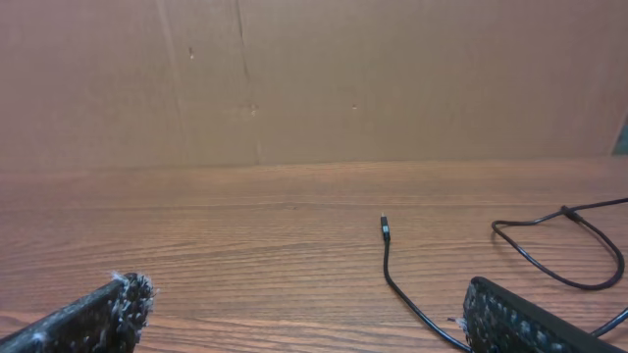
Query: what's the forward distance to the small plug at pixel 385,220 from the fingertips along the tool axis
(Unit: mm) Number only.
Result: 297
Query: Side offset from my fingertips to the small plug at pixel 385,220 (mm)? Number only. Positive means left.
Result: -98
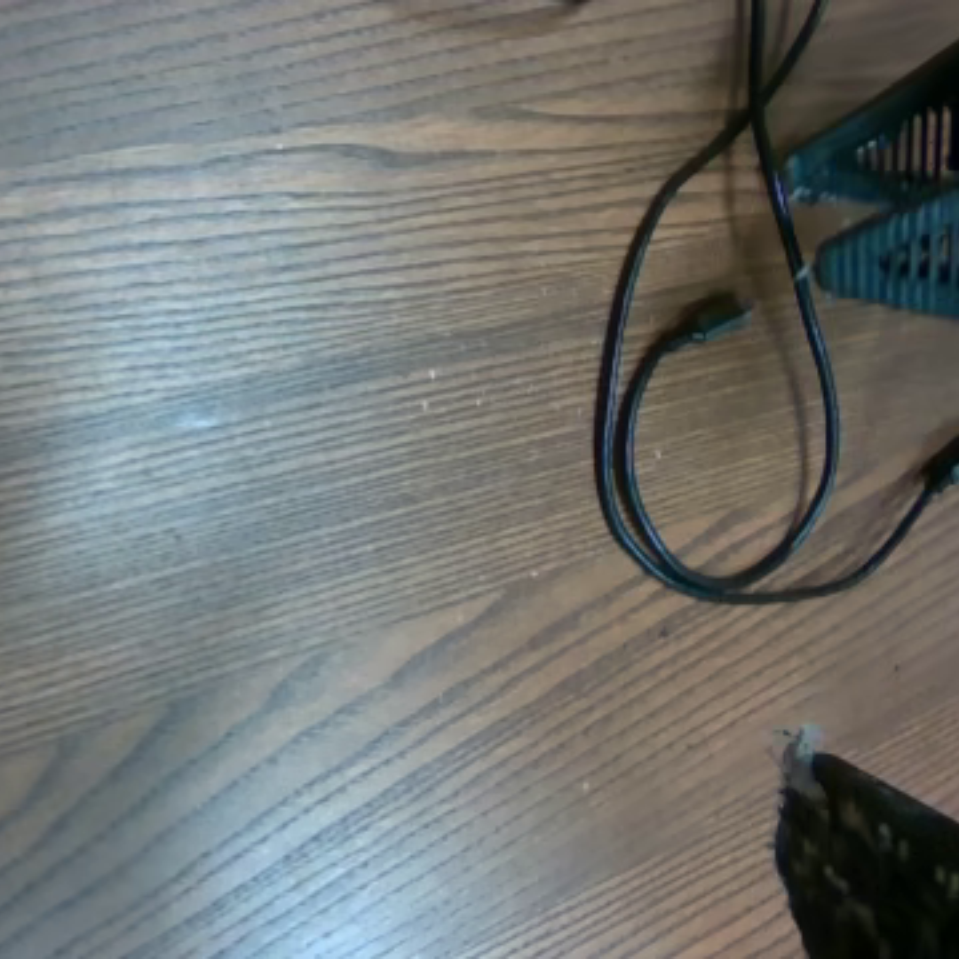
Query: what's the forward distance to the small plug at pixel 957,464 from the fingertips along the tool axis
(Unit: mm) Number only.
Result: 272
Query: Side offset from my fingertips to the small plug at pixel 957,464 (mm)? Number only. Count left as positive.
Result: -258
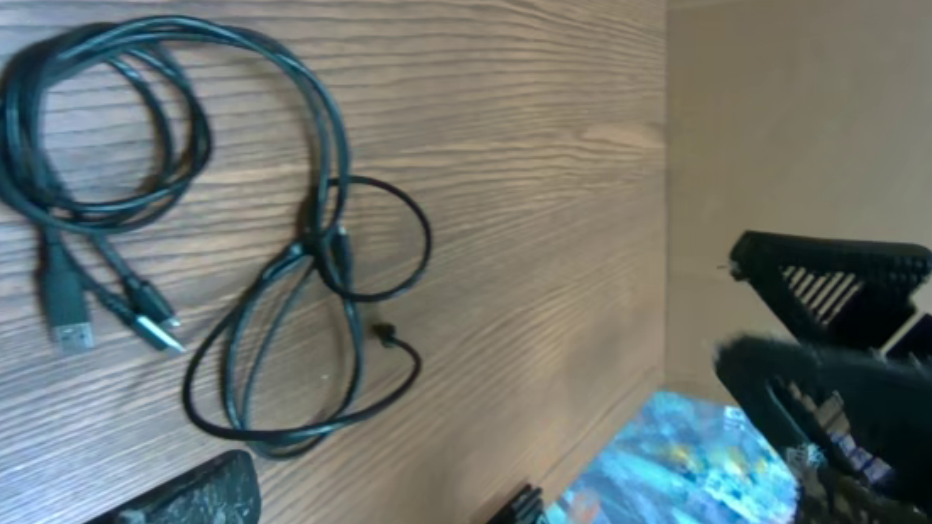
Query: what's the forward distance to the black USB plug at pixel 61,284 from the fingertips along the tool axis
(Unit: mm) Number only.
Result: 148
Query: Side offset from my fingertips to the black USB plug at pixel 61,284 (mm)? Number only. Positive means left.
Result: 210
